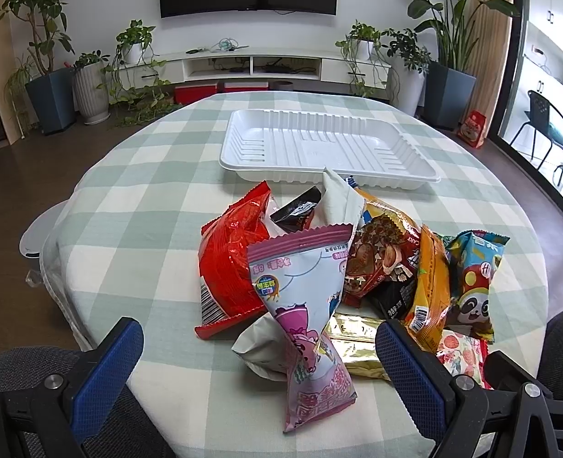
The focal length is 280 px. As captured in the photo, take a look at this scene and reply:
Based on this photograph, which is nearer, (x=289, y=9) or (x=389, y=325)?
(x=389, y=325)

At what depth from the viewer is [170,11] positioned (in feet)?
5.133

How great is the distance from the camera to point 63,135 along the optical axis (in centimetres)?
170.2

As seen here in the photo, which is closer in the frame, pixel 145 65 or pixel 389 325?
pixel 389 325

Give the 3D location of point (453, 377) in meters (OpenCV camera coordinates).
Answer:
(0.053, 0.043, 0.065)

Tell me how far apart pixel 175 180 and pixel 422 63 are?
2193mm

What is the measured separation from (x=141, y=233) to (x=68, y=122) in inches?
94.63

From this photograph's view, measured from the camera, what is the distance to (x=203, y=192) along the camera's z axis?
31.5 cm

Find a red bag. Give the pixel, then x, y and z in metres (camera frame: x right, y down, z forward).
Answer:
(231, 259), at (-0.032, 0.019, 0.178)

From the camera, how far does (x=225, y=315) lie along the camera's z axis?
173 mm

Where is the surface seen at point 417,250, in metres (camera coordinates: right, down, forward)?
(0.104, 0.015, 0.199)

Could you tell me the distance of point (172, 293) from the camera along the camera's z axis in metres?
0.211

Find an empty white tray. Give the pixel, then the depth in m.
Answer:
(327, 149), 0.409 m

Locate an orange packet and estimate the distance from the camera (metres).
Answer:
[430,295], 0.166 metres

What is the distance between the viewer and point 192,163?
14.34 inches

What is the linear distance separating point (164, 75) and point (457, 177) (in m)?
2.014

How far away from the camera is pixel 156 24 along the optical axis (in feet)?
5.337

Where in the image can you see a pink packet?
(309, 314)

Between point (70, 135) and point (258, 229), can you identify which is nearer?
point (258, 229)

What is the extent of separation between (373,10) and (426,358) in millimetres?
2530

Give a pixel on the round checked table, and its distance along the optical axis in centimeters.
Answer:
(139, 204), 29.4 centimeters

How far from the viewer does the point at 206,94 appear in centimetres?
194.6
